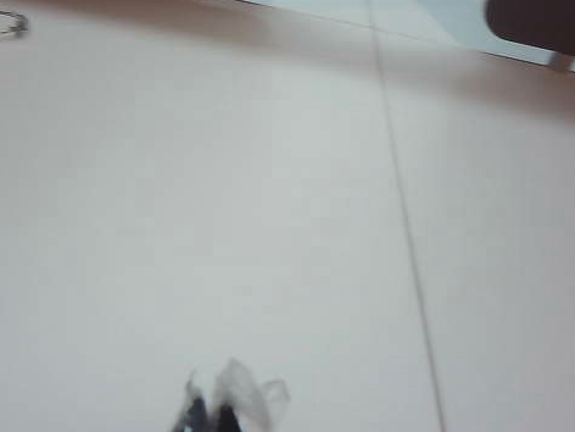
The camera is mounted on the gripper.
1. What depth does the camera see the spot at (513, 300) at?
Depth: 30.9 centimeters.
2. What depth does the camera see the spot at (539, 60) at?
Depth: 60.6 centimeters.
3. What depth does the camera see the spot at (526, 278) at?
Depth: 32.6 centimeters.
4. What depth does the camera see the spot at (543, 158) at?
Depth: 44.2 centimeters.
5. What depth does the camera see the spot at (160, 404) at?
Depth: 22.1 centimeters.
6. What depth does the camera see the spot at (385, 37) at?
Depth: 57.9 centimeters.
